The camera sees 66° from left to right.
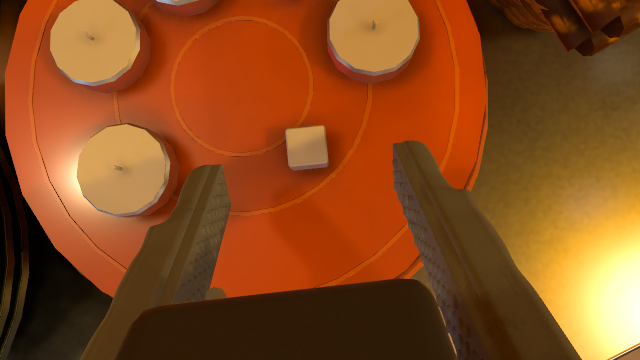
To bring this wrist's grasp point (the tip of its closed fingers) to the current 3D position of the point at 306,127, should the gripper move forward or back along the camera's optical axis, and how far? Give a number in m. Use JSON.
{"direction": "forward", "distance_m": 0.027}

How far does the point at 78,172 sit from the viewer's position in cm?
19.4

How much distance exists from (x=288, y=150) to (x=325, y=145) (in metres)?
0.015

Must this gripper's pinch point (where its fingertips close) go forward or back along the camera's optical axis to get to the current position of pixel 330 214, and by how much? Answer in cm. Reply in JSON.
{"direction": "forward", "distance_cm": 3.5}

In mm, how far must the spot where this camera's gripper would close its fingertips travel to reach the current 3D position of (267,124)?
49

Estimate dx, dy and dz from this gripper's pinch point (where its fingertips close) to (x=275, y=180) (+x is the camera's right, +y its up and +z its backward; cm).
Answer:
(-1.5, -0.2, -3.7)

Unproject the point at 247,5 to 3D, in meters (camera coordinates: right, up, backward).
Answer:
(-0.032, 0.076, -0.213)

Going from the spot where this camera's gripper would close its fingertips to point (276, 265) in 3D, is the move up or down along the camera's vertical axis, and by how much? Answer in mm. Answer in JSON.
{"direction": "down", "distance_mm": 37}

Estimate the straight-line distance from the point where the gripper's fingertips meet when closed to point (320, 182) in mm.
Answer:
37

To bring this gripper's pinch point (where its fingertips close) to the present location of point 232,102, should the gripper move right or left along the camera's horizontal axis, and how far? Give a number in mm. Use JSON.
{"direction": "left", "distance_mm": 34}

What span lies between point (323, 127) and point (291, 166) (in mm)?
20

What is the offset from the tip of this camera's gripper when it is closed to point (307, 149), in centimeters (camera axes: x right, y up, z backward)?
(-0.1, 1.0, -2.6)

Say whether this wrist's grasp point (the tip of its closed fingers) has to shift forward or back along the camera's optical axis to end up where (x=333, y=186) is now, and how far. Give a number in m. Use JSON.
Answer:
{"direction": "forward", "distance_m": 0.036}

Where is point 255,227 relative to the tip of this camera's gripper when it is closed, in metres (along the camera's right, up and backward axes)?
(-0.023, -0.021, -0.036)

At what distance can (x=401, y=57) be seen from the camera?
0.637 ft

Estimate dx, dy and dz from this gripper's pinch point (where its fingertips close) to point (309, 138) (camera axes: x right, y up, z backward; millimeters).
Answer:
(-1, 15, -26)

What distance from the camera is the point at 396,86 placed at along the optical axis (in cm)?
20.8

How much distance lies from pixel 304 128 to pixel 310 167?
1.6 cm

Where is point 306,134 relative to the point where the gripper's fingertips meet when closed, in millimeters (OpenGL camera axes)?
(-2, 16, -26)

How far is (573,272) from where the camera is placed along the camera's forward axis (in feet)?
0.944
